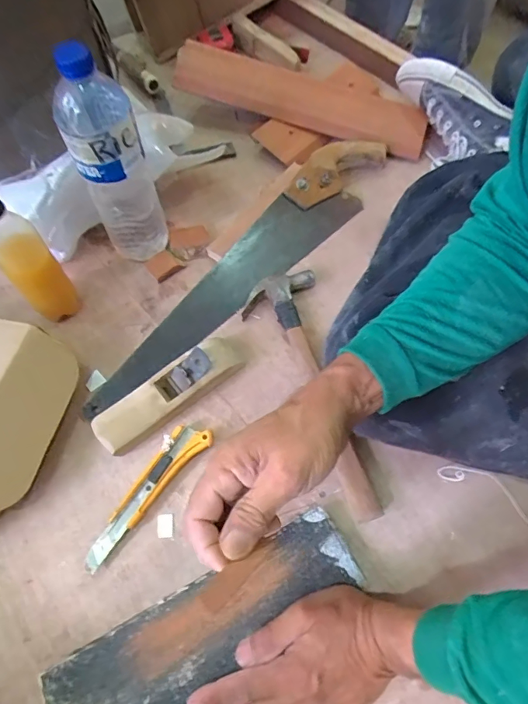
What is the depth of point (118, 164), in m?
0.465
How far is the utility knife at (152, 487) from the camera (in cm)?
47.1
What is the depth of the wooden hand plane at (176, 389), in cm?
51.1
